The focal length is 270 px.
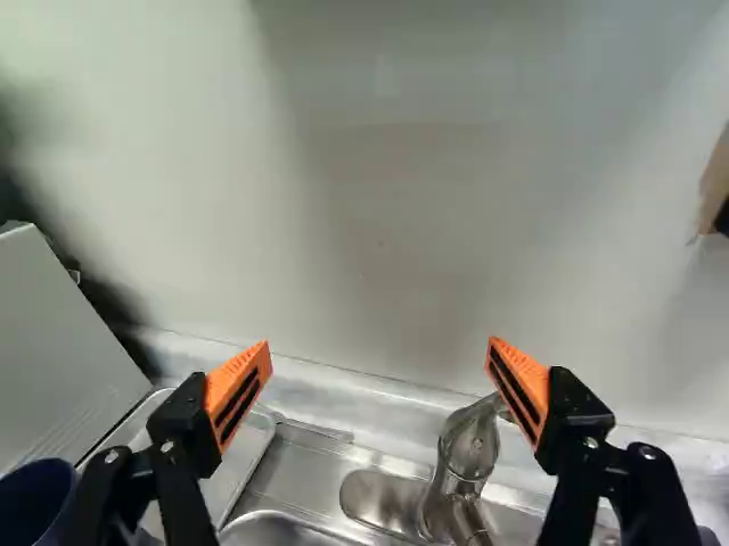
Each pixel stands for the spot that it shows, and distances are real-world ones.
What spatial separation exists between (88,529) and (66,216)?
1.577 ft

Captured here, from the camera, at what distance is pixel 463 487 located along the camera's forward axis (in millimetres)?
224

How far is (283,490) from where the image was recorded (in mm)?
347

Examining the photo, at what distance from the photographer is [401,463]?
1.198ft

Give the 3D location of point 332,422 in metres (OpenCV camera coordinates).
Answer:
(-0.065, 0.214, 0.412)

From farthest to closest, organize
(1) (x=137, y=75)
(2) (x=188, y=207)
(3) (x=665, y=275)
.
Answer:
(2) (x=188, y=207) > (1) (x=137, y=75) > (3) (x=665, y=275)

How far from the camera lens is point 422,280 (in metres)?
0.27

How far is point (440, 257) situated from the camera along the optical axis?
253mm

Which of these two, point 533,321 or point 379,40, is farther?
point 533,321

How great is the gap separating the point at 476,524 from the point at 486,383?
0.15 m

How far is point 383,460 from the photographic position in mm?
370

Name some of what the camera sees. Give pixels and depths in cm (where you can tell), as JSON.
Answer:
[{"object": "cup", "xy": [37, 497]}, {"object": "faucet", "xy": [460, 471], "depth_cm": 21.7}, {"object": "metal tray", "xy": [235, 460], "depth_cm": 37.5}]

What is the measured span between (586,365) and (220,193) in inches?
16.43

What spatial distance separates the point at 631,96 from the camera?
160mm

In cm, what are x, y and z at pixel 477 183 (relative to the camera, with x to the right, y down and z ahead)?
(8.0, -7.7, 21.0)

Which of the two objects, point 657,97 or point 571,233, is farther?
point 571,233

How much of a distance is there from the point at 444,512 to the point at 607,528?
0.22 metres

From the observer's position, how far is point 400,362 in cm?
34.7
